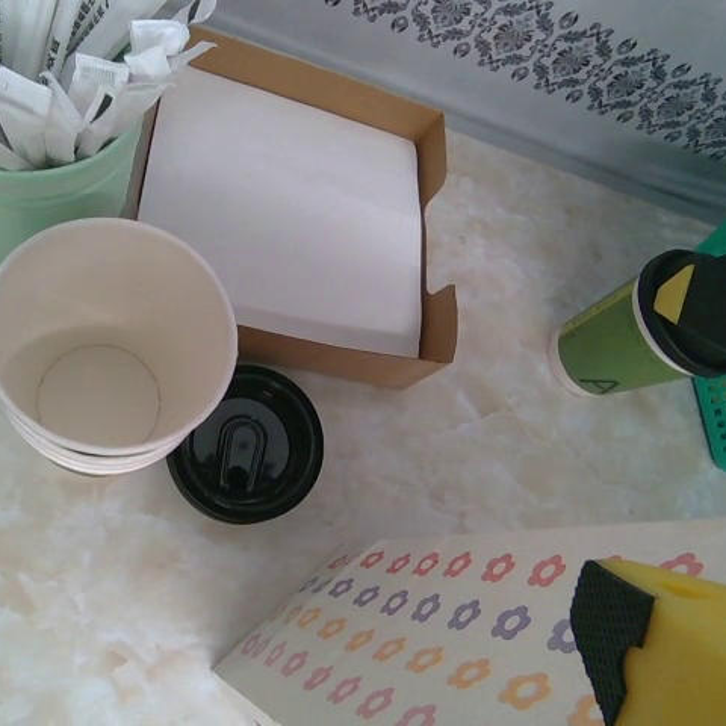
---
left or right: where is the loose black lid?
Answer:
left
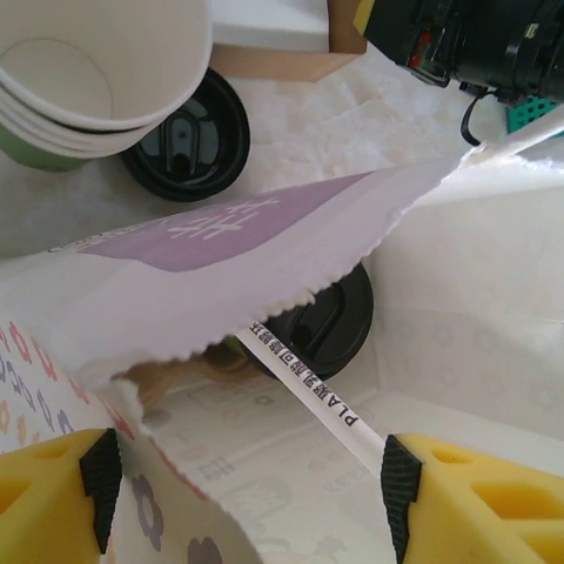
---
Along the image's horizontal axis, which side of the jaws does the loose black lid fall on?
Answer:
left
